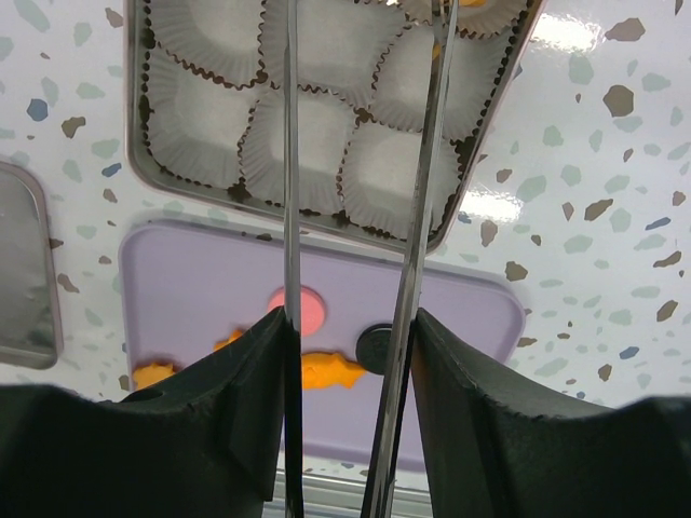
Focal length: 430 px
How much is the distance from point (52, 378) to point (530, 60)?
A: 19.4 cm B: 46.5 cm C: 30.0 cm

B: 46.5 cm

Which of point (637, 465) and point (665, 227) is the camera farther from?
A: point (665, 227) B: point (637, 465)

A: point (665, 227)

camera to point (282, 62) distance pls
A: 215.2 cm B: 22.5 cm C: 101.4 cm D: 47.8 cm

B: 22.5 cm

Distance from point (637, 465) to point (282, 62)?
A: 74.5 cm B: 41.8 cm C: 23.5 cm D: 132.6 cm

C: 23.5 cm

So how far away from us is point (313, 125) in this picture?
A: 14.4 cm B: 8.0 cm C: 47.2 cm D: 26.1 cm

D: 26.1 cm

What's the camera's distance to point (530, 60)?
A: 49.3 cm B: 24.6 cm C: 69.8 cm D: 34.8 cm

B: 24.6 cm

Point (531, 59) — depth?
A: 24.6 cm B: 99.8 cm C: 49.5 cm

A: 24.6 cm

